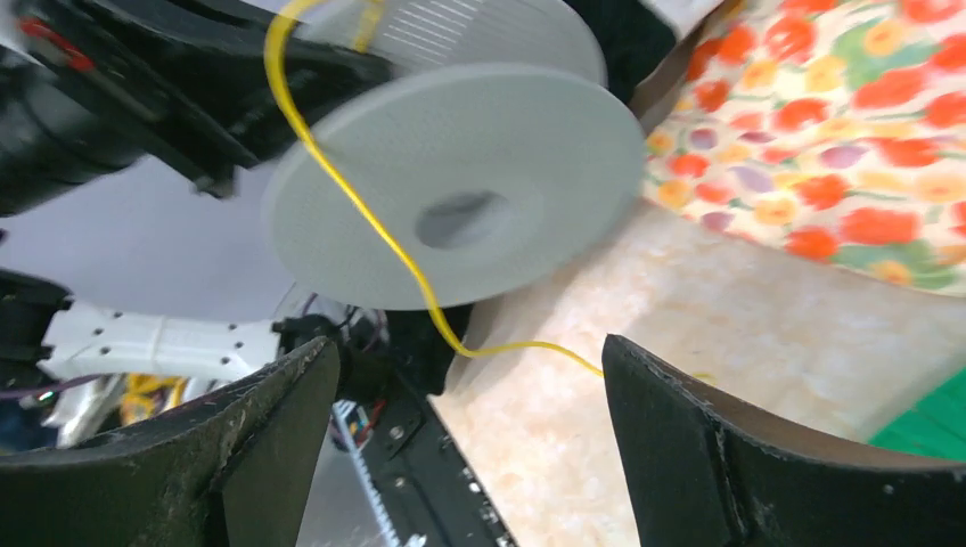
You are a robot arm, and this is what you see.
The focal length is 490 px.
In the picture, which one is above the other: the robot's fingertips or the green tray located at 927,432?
the robot's fingertips
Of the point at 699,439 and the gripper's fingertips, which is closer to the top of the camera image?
the gripper's fingertips
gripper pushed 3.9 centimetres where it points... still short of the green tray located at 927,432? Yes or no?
no
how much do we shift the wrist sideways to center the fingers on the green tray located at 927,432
right 24.2 centimetres
